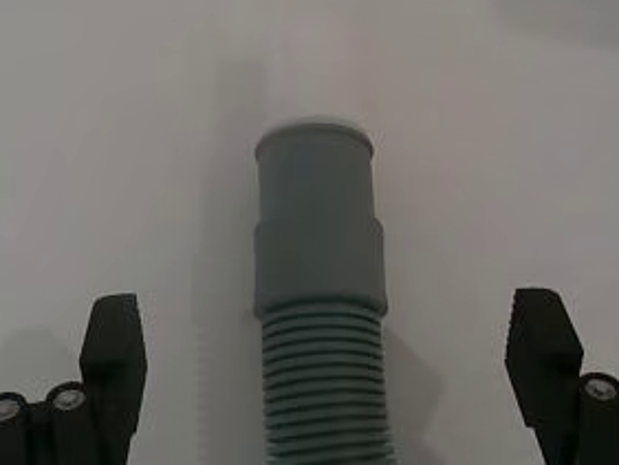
Tell me the distance between the camera and the spot at <606, 263>. Give it in centimetres. Format: JSON

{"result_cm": 19.4}

distance camera the spot at <113, 65>
Give it in centimetres. Format: JSON

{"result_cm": 19.9}

Depth estimate for the spot at <446, 322>, please. Give it in centimetres. Format: JSON

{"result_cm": 18.2}

